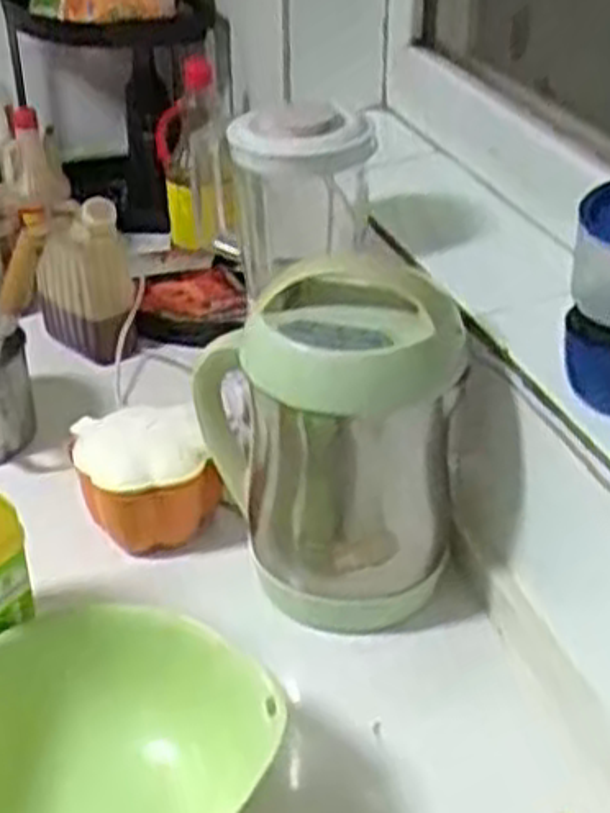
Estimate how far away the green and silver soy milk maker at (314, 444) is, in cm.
89.9
